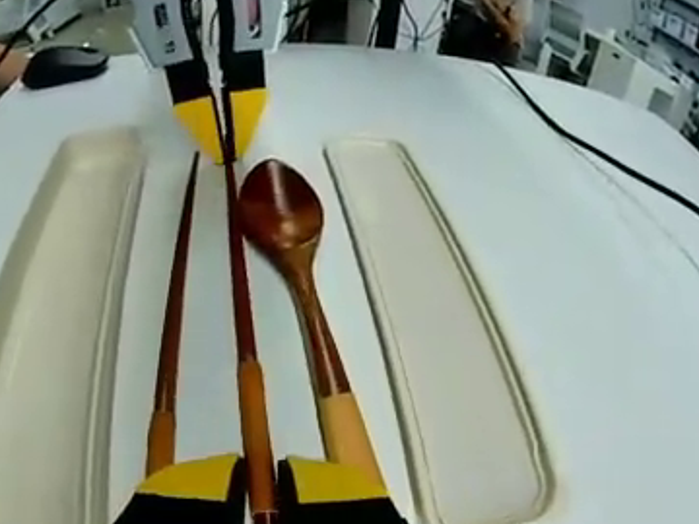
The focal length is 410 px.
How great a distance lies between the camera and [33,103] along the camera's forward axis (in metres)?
0.27

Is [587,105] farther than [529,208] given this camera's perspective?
Yes

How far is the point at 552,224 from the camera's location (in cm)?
24.7

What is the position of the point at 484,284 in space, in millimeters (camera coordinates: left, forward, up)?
(-67, 193, -10)

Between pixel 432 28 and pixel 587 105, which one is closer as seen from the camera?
pixel 587 105

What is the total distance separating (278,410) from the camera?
0.13 metres

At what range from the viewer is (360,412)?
130 mm

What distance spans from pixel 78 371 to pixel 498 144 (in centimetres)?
32.8

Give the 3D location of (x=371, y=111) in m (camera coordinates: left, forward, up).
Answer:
(-0.021, 0.315, 0.120)

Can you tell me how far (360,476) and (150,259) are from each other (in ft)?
0.43

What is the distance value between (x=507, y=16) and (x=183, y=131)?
216.8 cm

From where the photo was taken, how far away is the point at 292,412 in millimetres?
131

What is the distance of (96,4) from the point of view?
9.731ft

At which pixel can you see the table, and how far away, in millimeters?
(319, 109), 304 millimeters

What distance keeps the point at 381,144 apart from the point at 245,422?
0.686 ft

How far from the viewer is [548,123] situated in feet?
1.28

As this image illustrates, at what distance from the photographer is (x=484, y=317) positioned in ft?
0.58

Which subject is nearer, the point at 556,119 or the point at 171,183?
the point at 171,183
